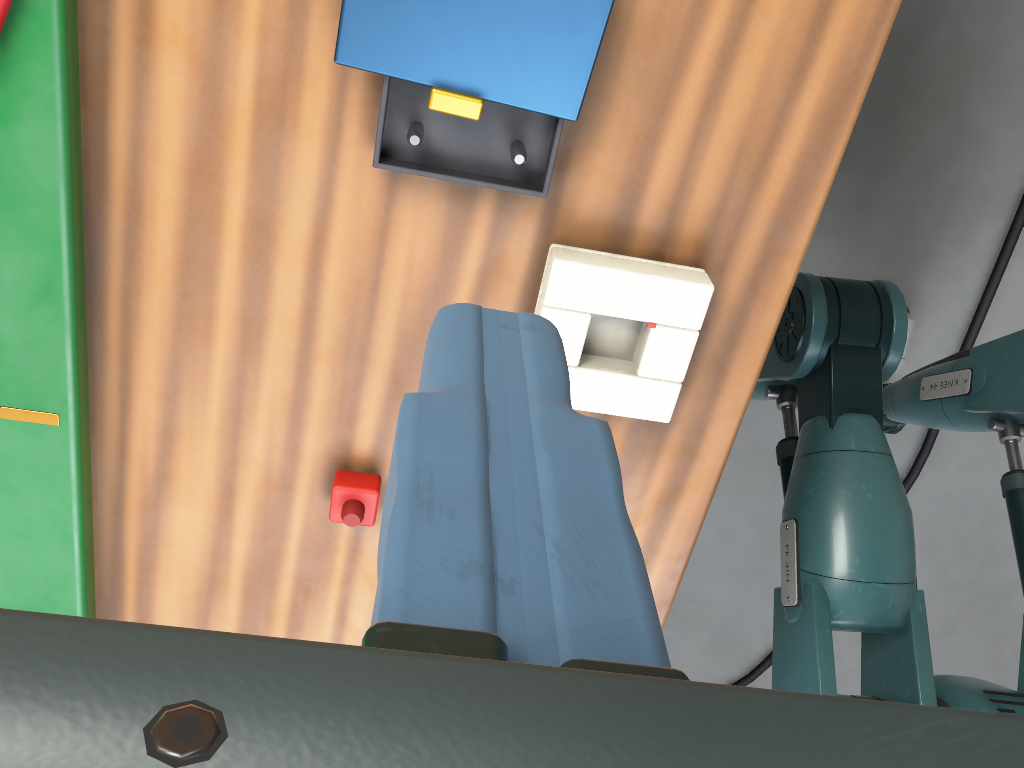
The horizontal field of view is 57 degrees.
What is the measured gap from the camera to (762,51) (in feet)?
1.542

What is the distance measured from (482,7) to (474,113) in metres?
0.048

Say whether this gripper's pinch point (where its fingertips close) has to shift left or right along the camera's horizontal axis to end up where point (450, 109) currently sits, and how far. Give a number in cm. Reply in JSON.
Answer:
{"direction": "left", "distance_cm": 2.6}

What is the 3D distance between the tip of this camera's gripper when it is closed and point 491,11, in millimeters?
321

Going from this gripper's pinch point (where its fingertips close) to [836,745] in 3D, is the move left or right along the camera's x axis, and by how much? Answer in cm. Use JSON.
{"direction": "right", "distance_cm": 2.7}

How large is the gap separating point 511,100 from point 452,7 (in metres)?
0.051

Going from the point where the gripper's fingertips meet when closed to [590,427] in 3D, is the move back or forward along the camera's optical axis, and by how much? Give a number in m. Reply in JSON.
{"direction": "back", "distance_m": 0.032}

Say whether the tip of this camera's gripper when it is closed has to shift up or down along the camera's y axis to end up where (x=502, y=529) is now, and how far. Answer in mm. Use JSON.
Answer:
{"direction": "down", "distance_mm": 19}

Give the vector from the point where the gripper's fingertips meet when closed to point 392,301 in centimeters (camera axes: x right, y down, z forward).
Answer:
(-6.4, -4.3, 37.8)

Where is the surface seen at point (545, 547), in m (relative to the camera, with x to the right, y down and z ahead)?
(0.004, 0.017, 0.099)

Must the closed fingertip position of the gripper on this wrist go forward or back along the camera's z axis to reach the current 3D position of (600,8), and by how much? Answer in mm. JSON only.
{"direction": "forward", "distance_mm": 274}

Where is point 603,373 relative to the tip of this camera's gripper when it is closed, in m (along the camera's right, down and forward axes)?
(0.056, -0.002, 0.379)

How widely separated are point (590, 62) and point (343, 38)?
0.378ft

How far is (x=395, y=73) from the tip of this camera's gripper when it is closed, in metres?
0.329

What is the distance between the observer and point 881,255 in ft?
4.399

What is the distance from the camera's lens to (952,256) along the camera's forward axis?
4.418 ft

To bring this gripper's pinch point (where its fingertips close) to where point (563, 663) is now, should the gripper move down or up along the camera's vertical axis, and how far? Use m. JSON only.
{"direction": "down", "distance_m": 0.029}

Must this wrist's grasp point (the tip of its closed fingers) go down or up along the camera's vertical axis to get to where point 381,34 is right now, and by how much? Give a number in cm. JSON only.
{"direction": "up", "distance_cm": 15.8}

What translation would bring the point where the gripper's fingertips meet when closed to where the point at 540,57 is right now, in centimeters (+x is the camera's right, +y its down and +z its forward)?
(1.7, -15.0, 28.8)

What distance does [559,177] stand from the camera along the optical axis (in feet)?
1.635
